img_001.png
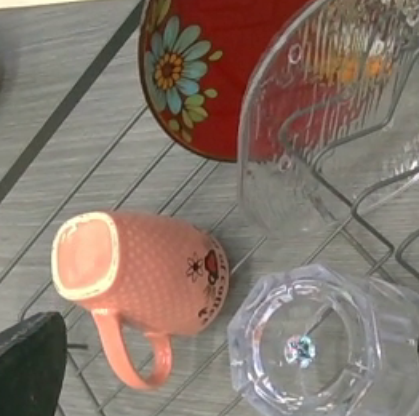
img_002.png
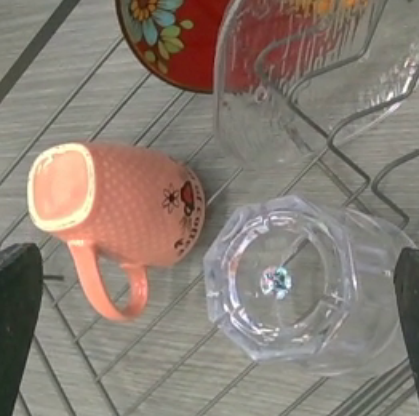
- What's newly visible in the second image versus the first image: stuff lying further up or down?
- down
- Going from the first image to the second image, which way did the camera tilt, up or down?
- down
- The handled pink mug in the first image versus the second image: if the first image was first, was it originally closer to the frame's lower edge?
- yes
